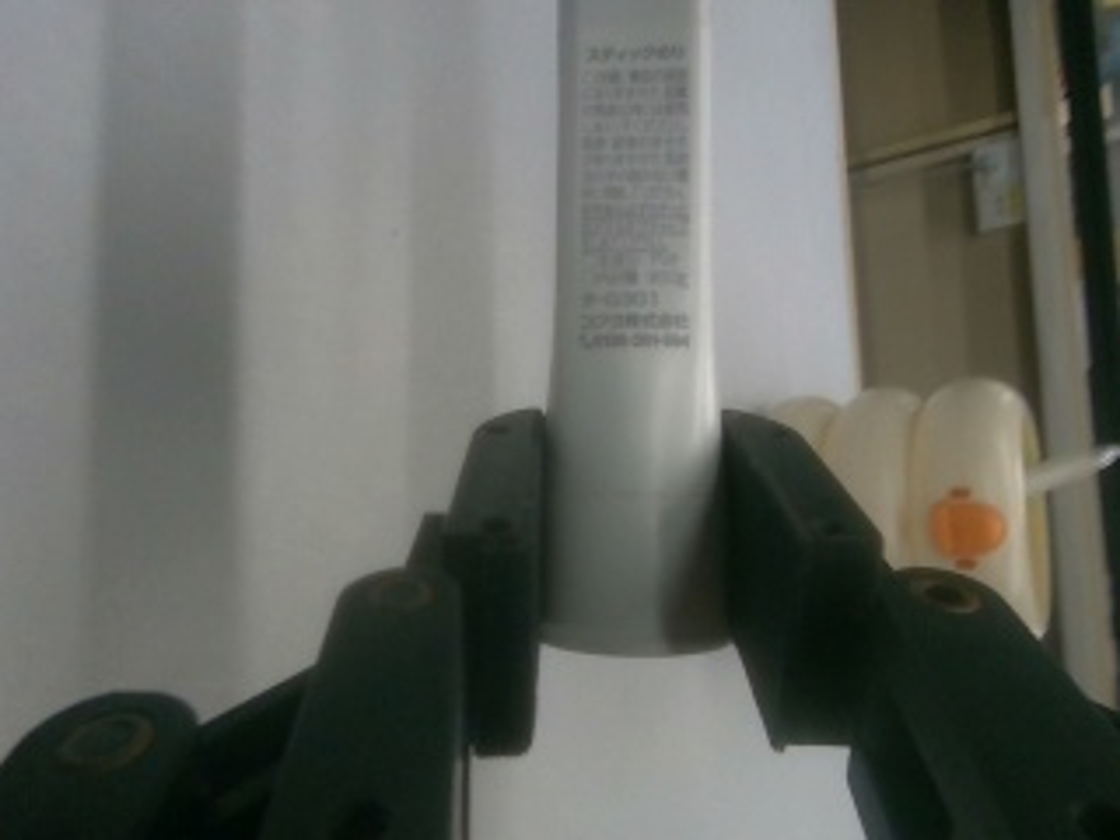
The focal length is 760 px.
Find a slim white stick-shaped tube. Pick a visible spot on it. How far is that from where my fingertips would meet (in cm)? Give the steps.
Where the fingertips would meet: at (622, 478), depth ≈ 11.2 cm
Slim white stick-shaped tube: at (631, 593), depth ≈ 7.8 cm
Ahead = object depth - fingertip depth = 7.8 - 11.2 = -3.4 cm
Right of the fingertips ≈ -0.2 cm
Down from the fingertips ≈ 0.9 cm
Total distance = sqrt(ahead^2 + right^2 + down^2) = sqrt((-3.4)^2 + (-0.2)^2 + 0.9^2) = 3.5 cm
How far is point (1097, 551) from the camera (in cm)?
105.5
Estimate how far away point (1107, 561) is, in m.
1.070
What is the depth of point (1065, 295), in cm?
121.4
